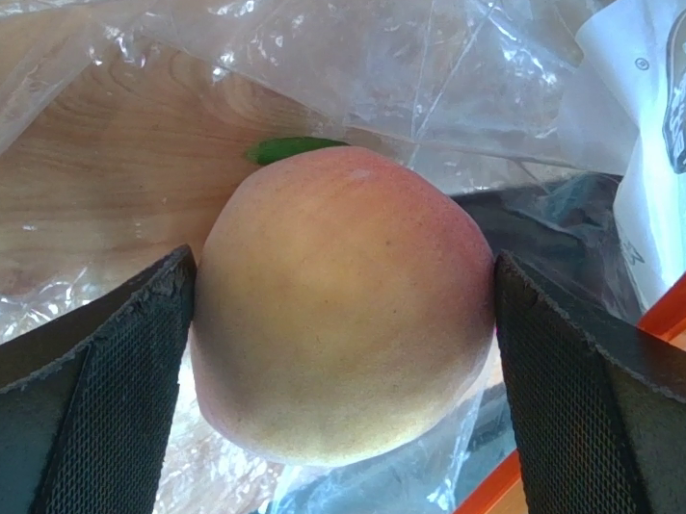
Depth to the peach near column 344, row 302, please. In cm, please. Roughly is fine.
Answer: 13 cm
